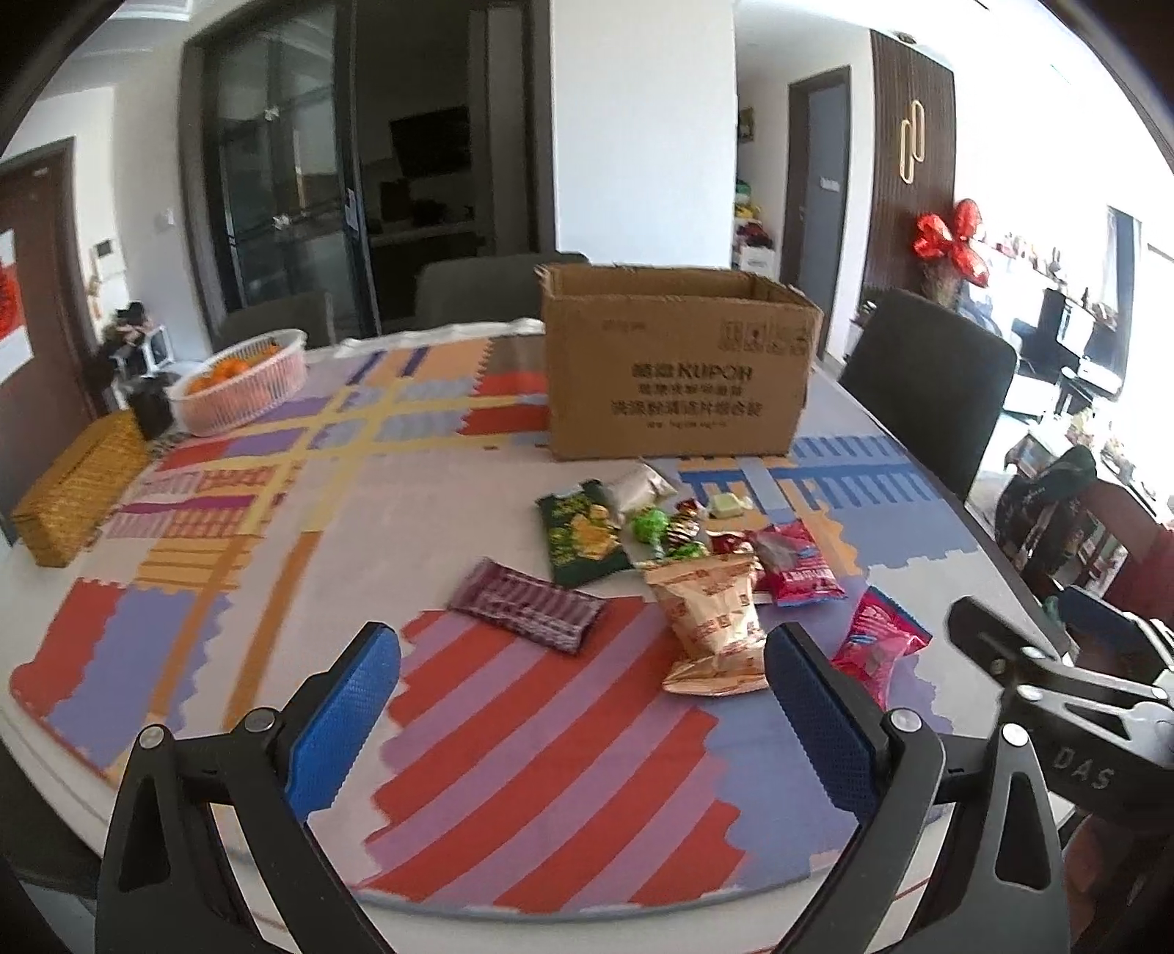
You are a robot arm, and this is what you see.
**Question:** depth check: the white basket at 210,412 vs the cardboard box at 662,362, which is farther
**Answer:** the white basket

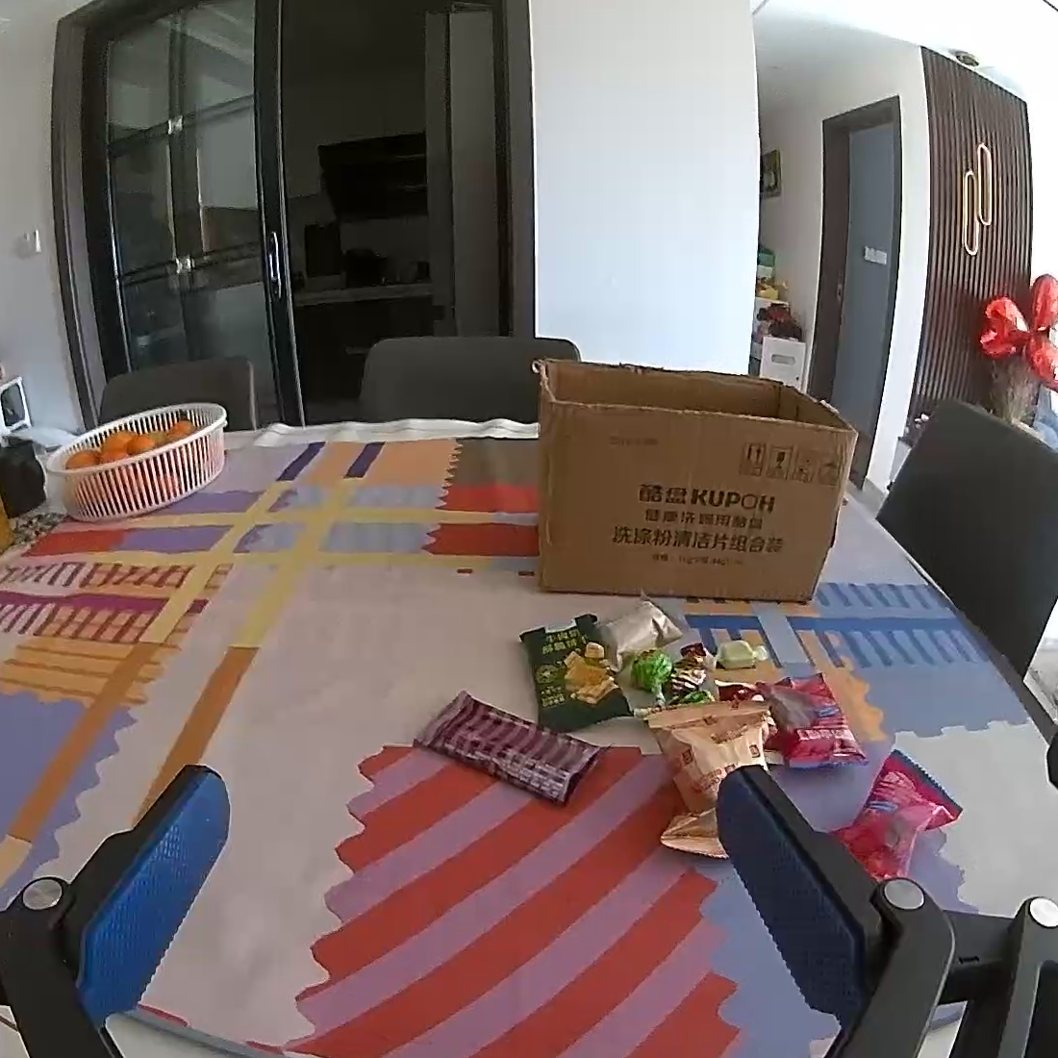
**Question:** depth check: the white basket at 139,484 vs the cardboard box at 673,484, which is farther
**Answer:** the white basket

